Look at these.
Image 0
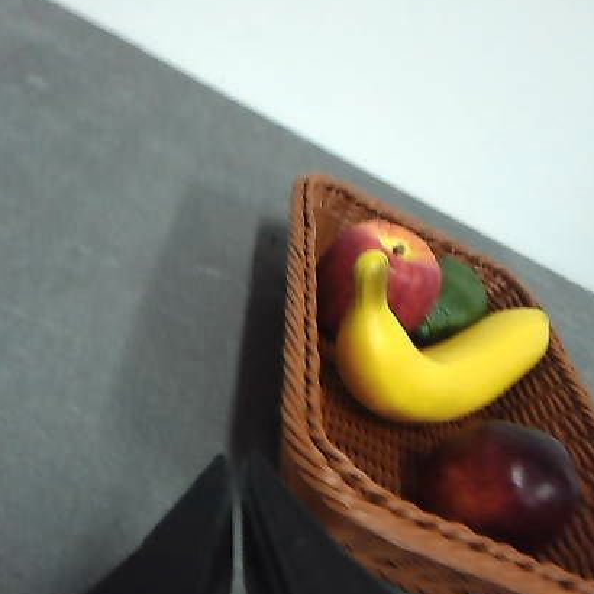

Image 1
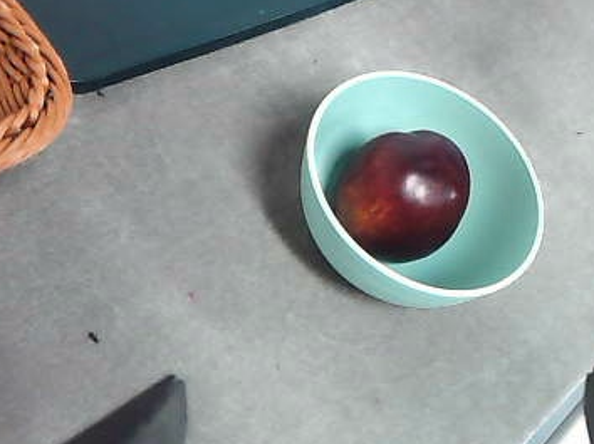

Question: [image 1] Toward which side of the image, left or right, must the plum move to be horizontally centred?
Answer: Left.

